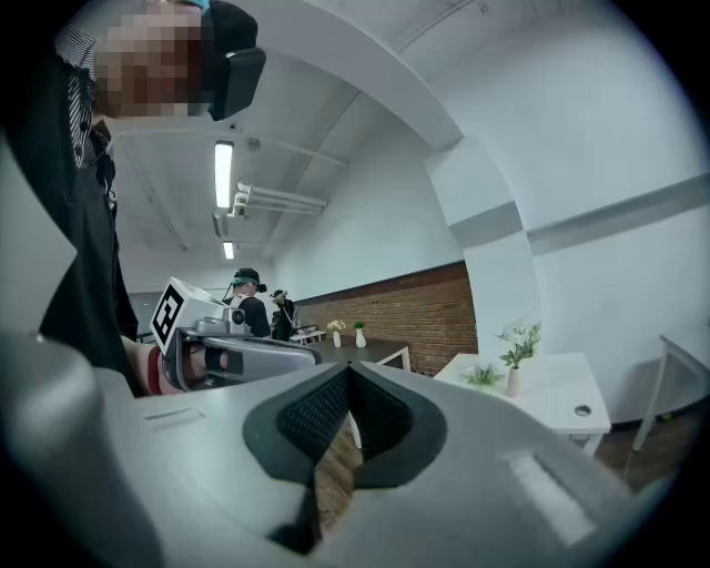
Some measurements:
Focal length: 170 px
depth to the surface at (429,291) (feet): 4.7
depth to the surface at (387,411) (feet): 0.2
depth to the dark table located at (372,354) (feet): 4.9
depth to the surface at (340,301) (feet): 8.5
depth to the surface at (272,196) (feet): 6.8
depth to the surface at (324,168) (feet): 6.8
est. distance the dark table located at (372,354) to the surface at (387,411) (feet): 5.1
